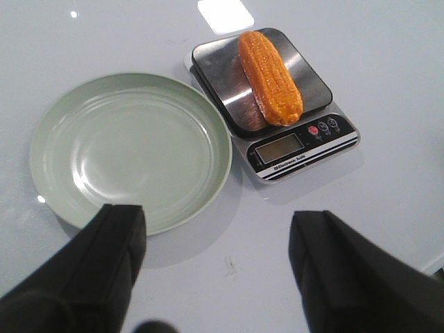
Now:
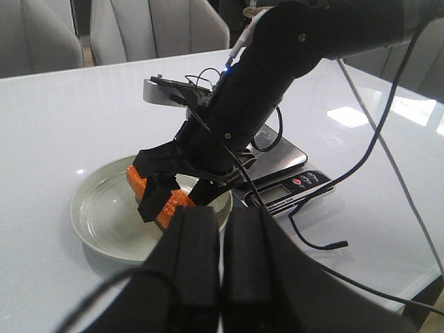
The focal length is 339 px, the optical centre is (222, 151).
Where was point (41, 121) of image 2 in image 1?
out of view
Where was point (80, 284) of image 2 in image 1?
[45, 250]
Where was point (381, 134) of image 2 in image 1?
[427, 59]
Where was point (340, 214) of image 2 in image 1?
[356, 174]
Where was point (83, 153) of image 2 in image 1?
[51, 56]
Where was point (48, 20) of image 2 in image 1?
out of view
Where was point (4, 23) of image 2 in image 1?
out of view
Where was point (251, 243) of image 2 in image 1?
on the gripper
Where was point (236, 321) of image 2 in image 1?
on the gripper
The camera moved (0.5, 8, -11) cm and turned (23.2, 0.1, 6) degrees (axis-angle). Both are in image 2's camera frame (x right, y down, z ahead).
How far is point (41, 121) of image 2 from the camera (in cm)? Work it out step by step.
In image 1: out of view, so can't triangulate
Estimated depth ≈ 63.5 cm
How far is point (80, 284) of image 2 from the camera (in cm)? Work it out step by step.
In image 1: (45, 250)
Lens distortion: small
Without the rotation = (45, 250) rotated by (-23.2, -0.1, -6) degrees = (21, 456)
Shift in y = 456 - 284 = 172 px
Pixels from centre = 456 - 151 = 305 px
Depth = (focal length × move down - pixels from centre × move ahead) / shift = (339 × 8 - 305 × (-11)) / 172 = (2712 - (-3355)) / 172 = 6067 / 172 = 35.3 cm
